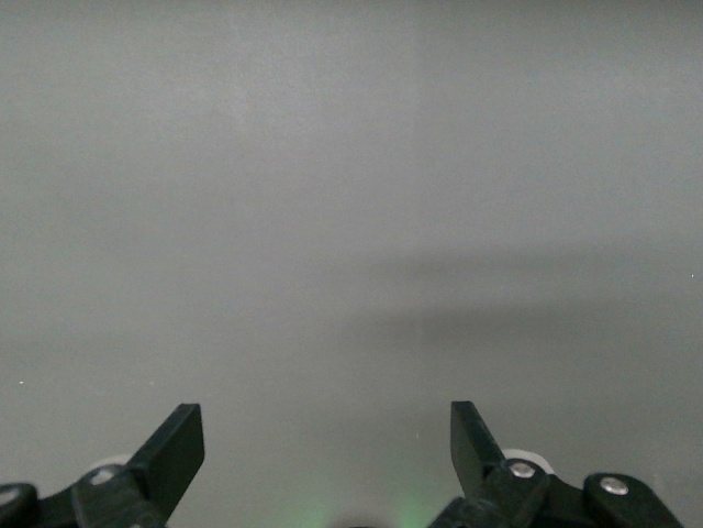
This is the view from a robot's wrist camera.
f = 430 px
From the camera, how far is the surface at (145, 386)?
~60.2 cm

Determine the distance from the surface at (226, 185) to the surface at (343, 288).
~19.7 cm

Who's closer to the camera, the surface at (595, 483) or the surface at (82, 373)?
the surface at (595, 483)

Along the viewing direction, how far away is the surface at (271, 59)?
~49.4 cm

